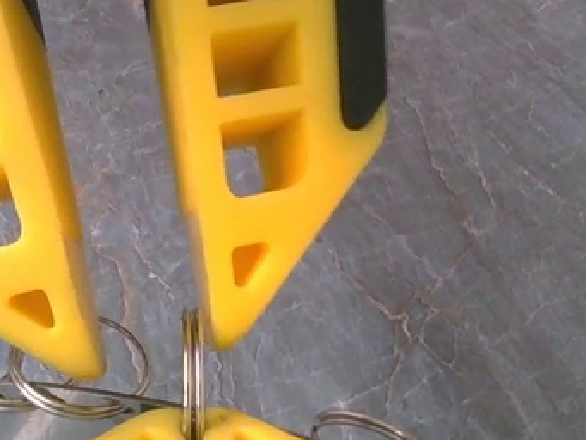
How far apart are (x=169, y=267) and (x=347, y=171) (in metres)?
0.26

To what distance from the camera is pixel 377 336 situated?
325mm

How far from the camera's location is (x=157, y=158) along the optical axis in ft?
1.22

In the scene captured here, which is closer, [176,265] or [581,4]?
[176,265]

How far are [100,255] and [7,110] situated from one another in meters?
0.27

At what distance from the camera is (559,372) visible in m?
0.32

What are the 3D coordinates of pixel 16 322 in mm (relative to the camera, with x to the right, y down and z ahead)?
(-36, 13, 83)

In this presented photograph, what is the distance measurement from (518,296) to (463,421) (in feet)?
0.24

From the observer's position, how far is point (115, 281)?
0.33 meters

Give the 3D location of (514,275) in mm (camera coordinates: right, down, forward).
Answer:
(108, 27, 350)

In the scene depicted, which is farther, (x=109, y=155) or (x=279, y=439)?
(x=109, y=155)

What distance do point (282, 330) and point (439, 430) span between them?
79 millimetres

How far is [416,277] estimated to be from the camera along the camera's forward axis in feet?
1.13

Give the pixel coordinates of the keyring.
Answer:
(191, 361)

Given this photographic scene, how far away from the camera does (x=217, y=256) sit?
8.8cm

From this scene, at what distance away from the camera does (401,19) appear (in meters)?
0.46

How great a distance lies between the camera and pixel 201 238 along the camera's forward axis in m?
0.09

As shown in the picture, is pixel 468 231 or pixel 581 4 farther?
pixel 581 4
